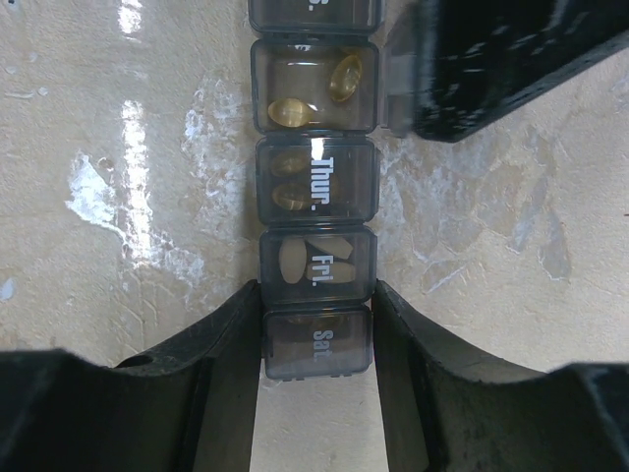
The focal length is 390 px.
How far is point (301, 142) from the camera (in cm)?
11.7
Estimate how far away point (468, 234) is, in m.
0.16
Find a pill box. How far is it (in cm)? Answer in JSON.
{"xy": [309, 343], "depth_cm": 13.5}
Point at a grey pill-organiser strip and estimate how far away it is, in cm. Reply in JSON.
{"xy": [315, 81], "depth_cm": 11.6}
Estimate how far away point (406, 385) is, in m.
0.09
